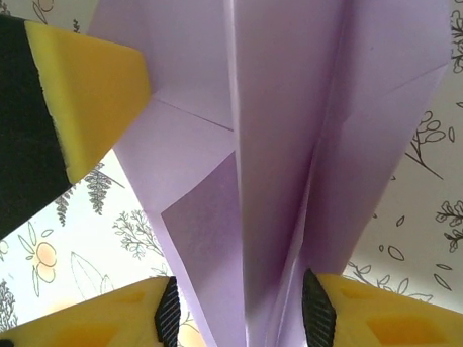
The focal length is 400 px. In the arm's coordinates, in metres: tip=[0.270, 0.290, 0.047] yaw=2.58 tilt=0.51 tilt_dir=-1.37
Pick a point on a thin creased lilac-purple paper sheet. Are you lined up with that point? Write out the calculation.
Thin creased lilac-purple paper sheet: at (287, 20)
Where the gripper would land: (258, 273)
Offset right in the picture ≈ 0.010 m
Offset up in the picture ≈ 0.063 m
Picture right, in the arm's axes = (cos(yaw), sin(yaw)) = (cos(2.58), sin(2.58)) = (-0.846, 0.533)
Picture up, in the arm's axes = (-sin(yaw), cos(yaw)) = (-0.533, -0.846)
Move = offset right × picture right + offset up × picture up = 0.010 × (-0.846, 0.533) + 0.063 × (-0.533, -0.846) = (-0.042, -0.048) m
New position = tip + move = (0.270, 0.290) + (-0.042, -0.048) = (0.228, 0.242) m
Distance to move = √((-0.042)² + (-0.048)²) = 0.064 m
Lined up (within 0.02 m)? 0.064 ≥ 0.02, so no
